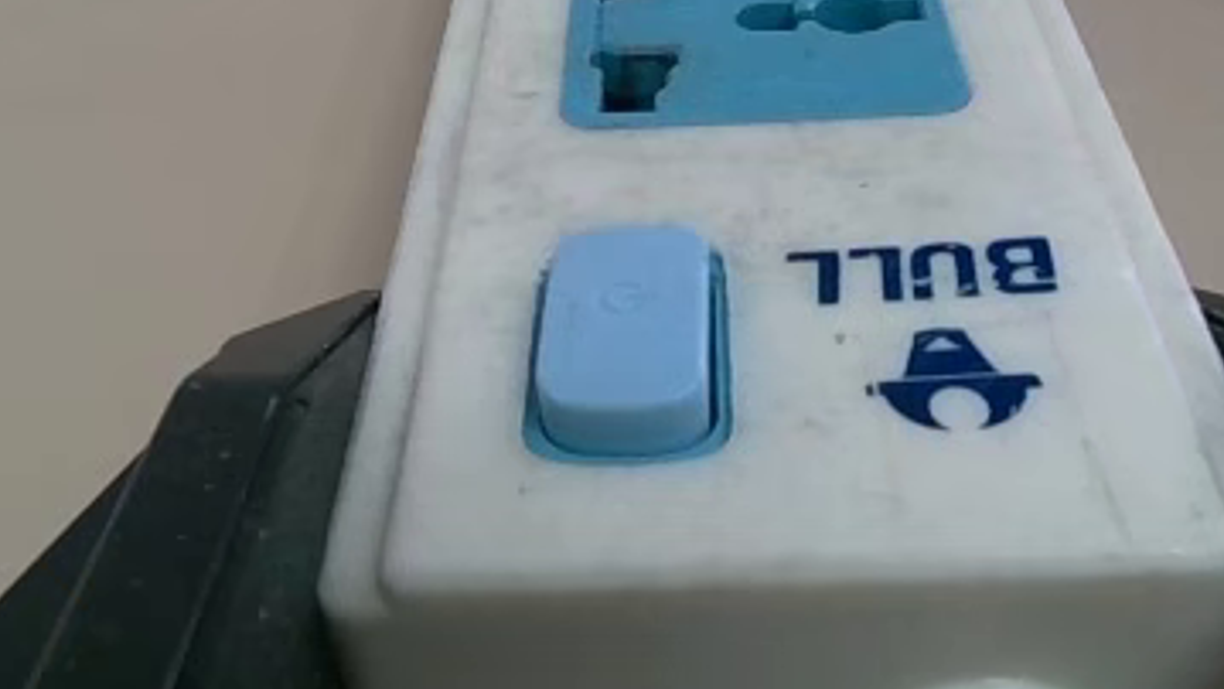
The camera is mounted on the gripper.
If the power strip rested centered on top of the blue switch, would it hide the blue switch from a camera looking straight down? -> Yes.
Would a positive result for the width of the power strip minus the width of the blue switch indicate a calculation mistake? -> No.
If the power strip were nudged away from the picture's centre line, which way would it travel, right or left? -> Right.
